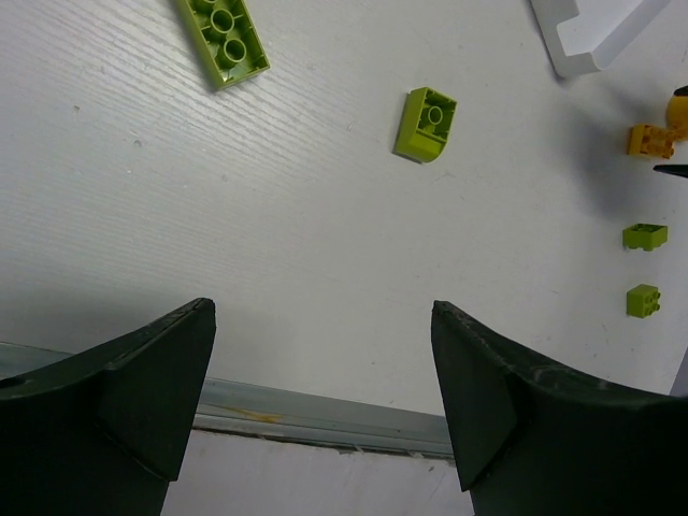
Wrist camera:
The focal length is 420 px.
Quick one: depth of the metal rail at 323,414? The depth is 349 mm.
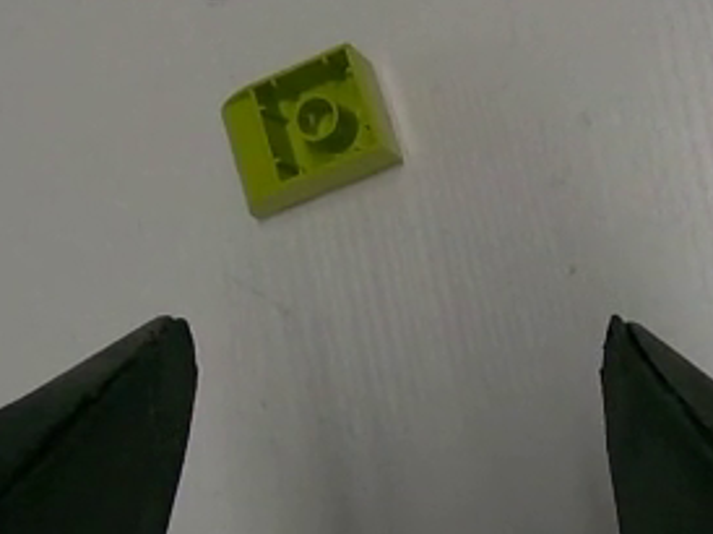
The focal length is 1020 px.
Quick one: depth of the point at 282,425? The depth is 296 mm.
